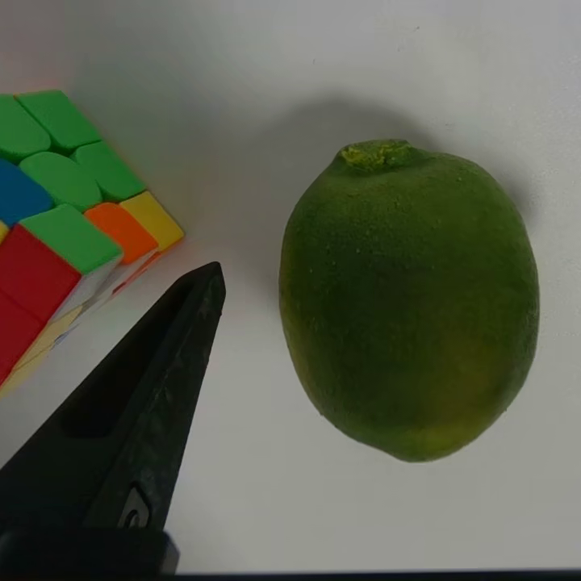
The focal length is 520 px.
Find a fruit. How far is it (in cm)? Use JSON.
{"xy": [409, 298], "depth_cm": 10.7}
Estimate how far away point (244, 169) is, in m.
0.168
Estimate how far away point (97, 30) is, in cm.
15.3
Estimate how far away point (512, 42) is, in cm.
14.4
